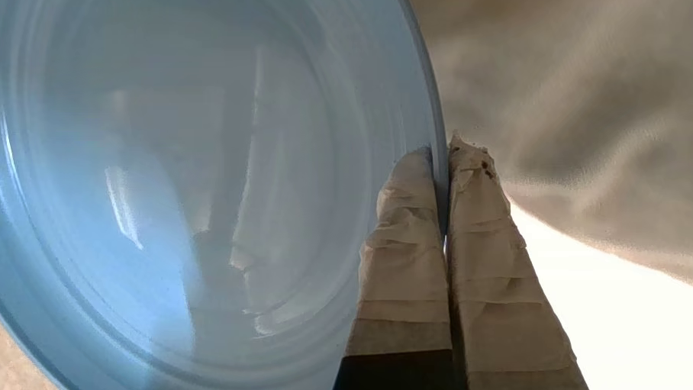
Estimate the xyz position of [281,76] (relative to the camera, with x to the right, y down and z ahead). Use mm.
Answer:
(-23, -42, 177)

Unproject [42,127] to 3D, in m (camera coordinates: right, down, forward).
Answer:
(-0.119, -0.027, 0.206)

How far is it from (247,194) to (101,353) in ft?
0.295

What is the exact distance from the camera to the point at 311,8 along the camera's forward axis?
160mm

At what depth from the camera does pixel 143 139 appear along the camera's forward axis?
0.671 feet

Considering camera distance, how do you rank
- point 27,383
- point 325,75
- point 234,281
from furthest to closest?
point 27,383
point 234,281
point 325,75

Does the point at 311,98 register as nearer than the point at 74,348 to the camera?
Yes

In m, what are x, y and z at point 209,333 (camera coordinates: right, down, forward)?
(-0.055, 0.056, 0.208)

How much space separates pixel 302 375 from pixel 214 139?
0.316 feet

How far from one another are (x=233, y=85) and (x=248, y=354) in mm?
105

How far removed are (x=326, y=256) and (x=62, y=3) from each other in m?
0.132

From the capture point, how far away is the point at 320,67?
168mm

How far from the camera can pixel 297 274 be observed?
0.629 ft

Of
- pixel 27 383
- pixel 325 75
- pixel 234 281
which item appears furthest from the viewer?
pixel 27 383

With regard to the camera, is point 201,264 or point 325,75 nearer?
point 325,75

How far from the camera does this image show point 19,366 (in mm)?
1097

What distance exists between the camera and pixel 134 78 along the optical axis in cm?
19.7

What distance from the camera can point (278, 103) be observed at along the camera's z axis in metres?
0.181

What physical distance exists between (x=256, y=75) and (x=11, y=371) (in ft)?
3.961

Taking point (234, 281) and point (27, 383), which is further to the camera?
point (27, 383)

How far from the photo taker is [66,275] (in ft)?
0.706

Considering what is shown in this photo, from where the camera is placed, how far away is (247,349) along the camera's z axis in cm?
20.2

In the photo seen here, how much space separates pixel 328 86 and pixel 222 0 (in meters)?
0.048
